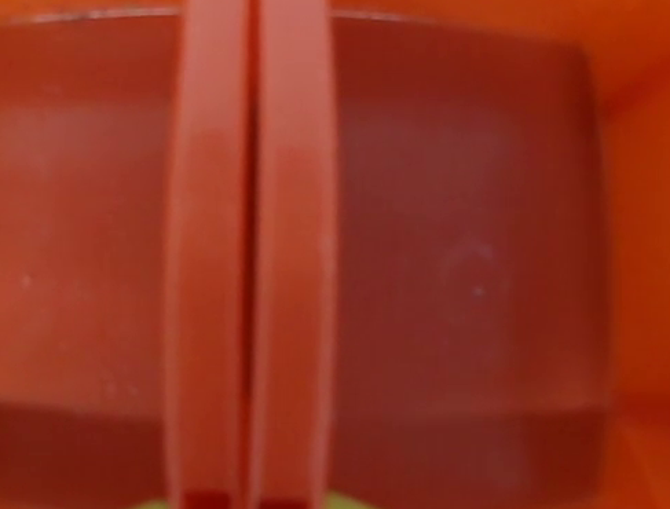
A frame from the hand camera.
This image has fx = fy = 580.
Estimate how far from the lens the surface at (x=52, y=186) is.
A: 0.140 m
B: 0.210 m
A
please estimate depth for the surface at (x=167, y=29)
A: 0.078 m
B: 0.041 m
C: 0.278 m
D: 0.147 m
D
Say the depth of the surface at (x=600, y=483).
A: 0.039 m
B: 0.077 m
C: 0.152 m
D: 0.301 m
C
